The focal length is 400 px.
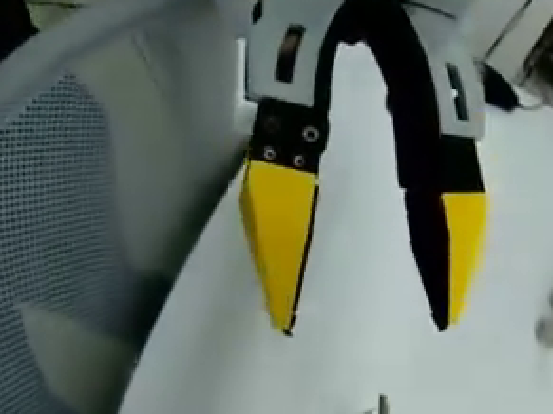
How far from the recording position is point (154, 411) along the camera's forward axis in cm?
21.9

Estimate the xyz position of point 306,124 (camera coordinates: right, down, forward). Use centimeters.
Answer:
(0.9, -2.7, 12.7)

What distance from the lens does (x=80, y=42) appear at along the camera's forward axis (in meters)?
0.22

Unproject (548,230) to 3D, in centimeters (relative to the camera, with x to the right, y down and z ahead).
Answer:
(26.9, 1.5, 33.7)

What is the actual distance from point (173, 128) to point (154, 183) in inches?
1.77

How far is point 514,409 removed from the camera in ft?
0.75

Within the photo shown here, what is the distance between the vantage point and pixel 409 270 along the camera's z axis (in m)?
0.29

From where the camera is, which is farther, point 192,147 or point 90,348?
point 192,147

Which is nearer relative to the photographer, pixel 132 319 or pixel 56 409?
pixel 56 409

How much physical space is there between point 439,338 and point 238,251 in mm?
161

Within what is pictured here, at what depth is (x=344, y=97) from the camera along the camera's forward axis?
410 mm

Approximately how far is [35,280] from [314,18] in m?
0.22

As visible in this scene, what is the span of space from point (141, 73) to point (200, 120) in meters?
0.07

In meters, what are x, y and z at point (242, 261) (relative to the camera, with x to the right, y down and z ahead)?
(-0.025, 0.038, 0.286)

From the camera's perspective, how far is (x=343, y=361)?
24.7 centimetres

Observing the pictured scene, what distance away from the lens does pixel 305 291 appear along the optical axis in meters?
0.28

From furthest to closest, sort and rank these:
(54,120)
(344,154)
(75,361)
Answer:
(344,154) > (75,361) > (54,120)

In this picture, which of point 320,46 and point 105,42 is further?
point 105,42

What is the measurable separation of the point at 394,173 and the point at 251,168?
0.26 m

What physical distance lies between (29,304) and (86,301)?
0.05 m

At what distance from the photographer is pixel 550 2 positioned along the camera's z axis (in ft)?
4.26

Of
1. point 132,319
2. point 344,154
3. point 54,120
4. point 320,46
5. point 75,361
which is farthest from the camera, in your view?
point 344,154

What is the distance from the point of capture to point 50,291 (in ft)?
0.78
